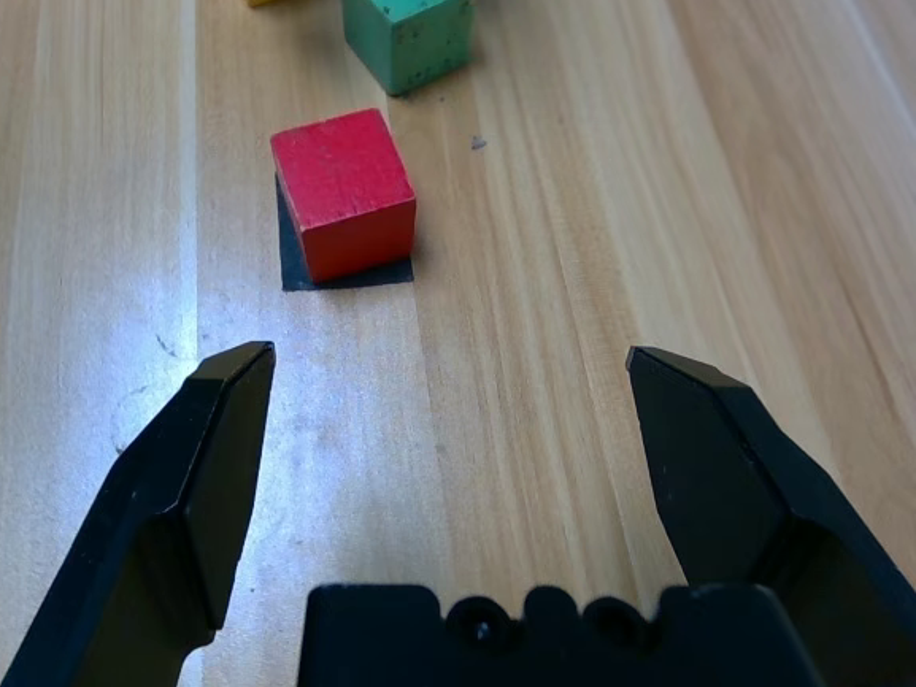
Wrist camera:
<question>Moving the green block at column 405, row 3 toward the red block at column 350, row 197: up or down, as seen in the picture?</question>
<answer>down</answer>
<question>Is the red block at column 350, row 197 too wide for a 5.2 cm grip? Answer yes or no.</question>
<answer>no</answer>
